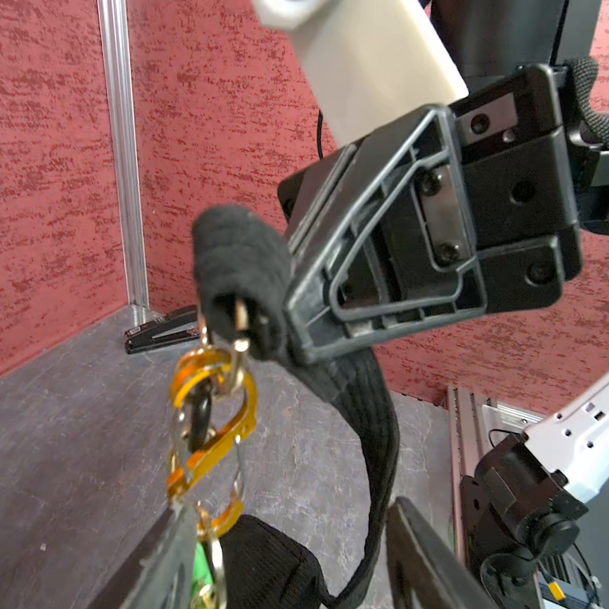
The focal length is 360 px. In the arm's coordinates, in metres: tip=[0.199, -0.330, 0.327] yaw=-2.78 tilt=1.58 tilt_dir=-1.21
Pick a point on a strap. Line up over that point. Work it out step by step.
Strap: pixel (242, 256)
Spot straight below the gripper: (290, 515)
Offset right in the image: about -0.016 m
Offset up in the image: about -0.003 m
Image right, in the arm's axes = (cos(yaw), sin(yaw)) = (cos(-2.78), sin(-2.78)) = (-0.935, -0.354)
Image up, in the arm's axes = (-sin(yaw), cos(yaw)) = (0.354, -0.935)
Move = offset right * image right + offset up * image up = -0.016 * (-0.935, -0.354) + (-0.003) * (0.354, -0.935) = (0.014, 0.008) m
New position = tip + move = (0.199, -0.330) + (0.014, 0.008) = (0.213, -0.322) m
Length of the move = sqrt(0.014^2 + 0.008^2) = 0.016 m
Lined up already (within 0.02 m)? 0.016 < 0.02, so yes
